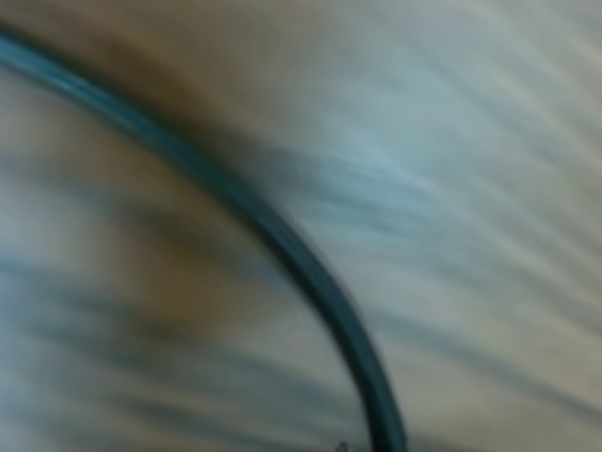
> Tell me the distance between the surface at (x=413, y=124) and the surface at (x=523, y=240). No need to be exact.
2cm
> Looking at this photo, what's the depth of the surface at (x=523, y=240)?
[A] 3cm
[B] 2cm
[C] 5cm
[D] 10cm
[D]
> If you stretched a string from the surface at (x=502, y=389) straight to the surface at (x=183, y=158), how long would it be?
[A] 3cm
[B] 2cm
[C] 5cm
[C]
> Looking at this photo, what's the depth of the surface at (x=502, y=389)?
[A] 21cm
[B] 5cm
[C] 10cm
[C]
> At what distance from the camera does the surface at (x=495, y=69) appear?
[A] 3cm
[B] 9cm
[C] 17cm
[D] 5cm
[B]
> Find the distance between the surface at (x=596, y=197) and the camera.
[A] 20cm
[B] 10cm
[B]
